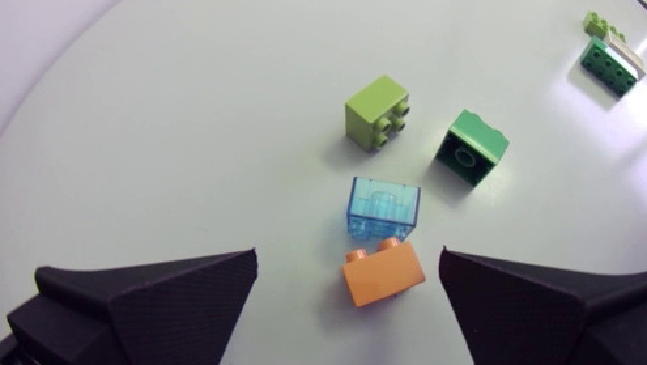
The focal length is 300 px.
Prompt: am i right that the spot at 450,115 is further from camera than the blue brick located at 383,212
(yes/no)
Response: Yes

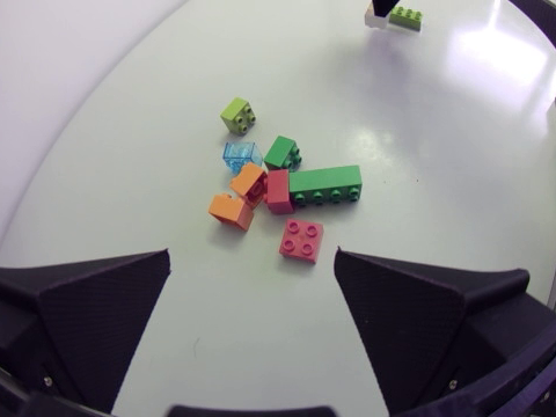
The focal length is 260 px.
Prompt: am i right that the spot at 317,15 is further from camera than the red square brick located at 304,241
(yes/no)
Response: Yes

